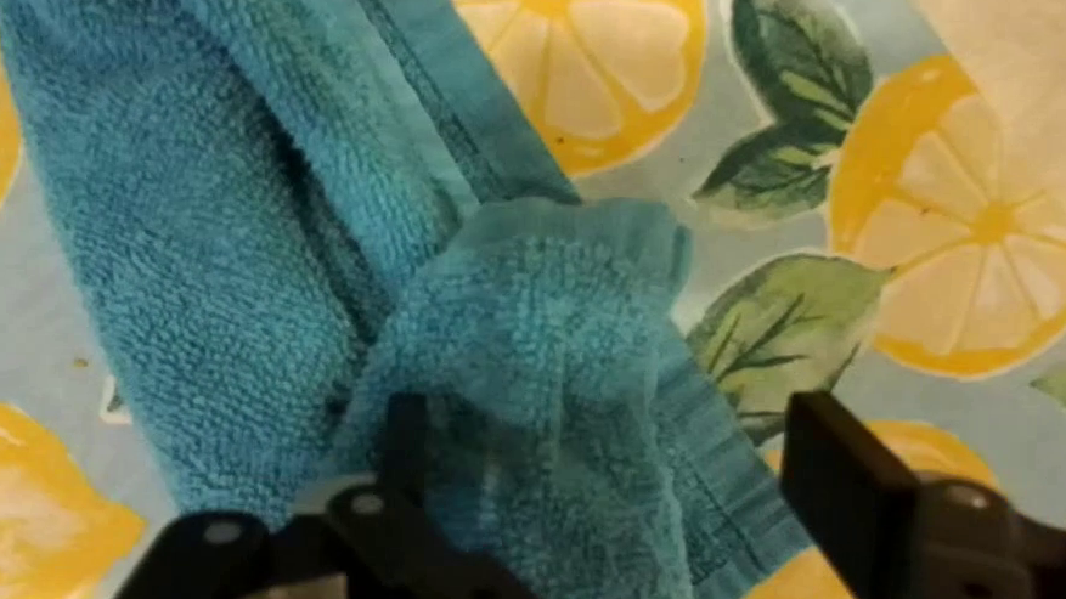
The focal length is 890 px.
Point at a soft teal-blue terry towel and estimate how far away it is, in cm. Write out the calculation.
Location: (338, 246)
Opposite edges: (103, 344), (556, 169)
Size in the image = sqrt((556 - 103)**2 + (344 - 169)**2) = 486 px
Real size ~ 10.2 cm
Distance = focal length * real size / size in the image = 890 * 10.2 / 486 = 18.7 cm
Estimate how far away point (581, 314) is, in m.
0.16
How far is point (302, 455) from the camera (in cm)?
16.9
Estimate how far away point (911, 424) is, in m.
0.21
